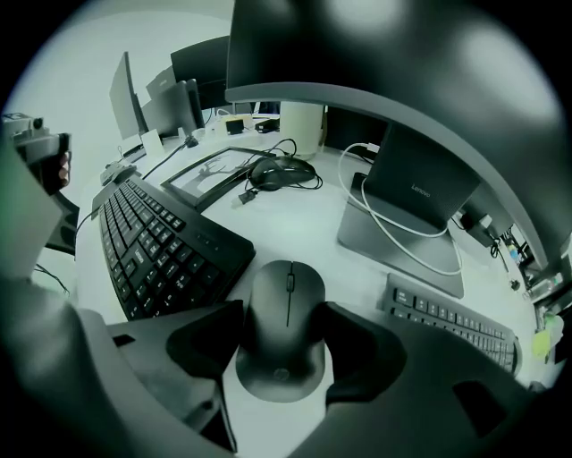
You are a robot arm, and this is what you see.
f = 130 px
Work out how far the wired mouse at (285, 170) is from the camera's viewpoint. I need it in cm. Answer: About 19.6 cm
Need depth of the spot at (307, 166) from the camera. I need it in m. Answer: About 0.209 m
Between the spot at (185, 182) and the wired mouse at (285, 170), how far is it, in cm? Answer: About 18.8 cm
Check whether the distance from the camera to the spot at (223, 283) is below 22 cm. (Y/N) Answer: Y
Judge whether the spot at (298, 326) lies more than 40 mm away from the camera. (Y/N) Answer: Y
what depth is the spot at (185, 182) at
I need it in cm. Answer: About 21.0 cm
